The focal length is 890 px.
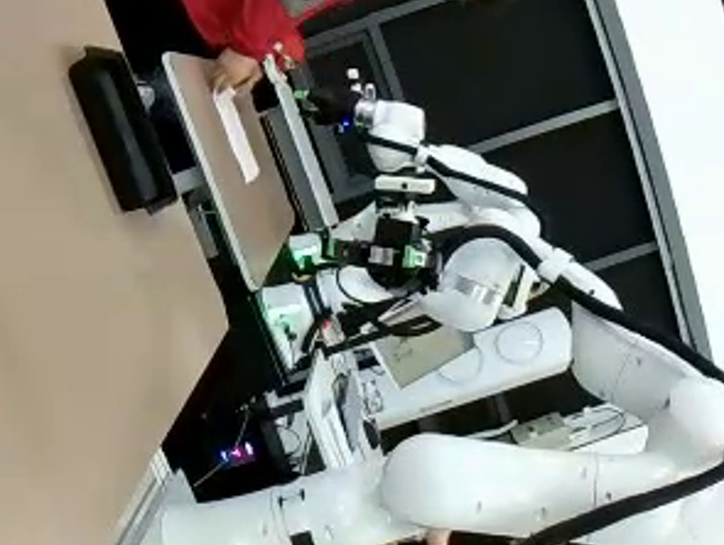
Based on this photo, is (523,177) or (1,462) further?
(523,177)

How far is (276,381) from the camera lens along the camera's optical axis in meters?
2.114

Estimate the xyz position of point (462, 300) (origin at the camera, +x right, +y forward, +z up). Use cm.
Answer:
(13.6, 119.5, -3.7)

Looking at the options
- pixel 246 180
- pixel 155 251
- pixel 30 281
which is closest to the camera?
pixel 30 281

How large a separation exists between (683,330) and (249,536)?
459.4 cm

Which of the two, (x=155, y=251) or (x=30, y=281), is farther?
(x=155, y=251)

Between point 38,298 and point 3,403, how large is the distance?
0.418 feet

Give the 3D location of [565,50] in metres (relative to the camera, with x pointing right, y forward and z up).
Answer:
(1.128, 4.784, 1.249)

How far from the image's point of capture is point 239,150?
2.424 m

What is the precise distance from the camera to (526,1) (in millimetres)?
4722

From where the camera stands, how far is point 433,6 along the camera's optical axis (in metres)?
4.733

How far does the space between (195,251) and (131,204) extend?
22.9 cm

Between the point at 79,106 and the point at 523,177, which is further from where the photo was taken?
the point at 523,177

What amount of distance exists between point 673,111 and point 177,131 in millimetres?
3329

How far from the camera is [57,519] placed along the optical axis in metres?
0.533

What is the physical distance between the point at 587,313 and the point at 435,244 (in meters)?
0.221

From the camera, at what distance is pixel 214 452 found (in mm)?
2723

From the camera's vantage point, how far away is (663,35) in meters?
4.453

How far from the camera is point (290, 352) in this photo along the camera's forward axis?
219.1 centimetres

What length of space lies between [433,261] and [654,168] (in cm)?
394.8

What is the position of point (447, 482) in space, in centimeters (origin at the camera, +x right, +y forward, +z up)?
(9.7, 97.3, -23.3)

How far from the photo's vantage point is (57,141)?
77.8 centimetres

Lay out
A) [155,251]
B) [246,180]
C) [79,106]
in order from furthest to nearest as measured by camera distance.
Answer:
[246,180] → [155,251] → [79,106]
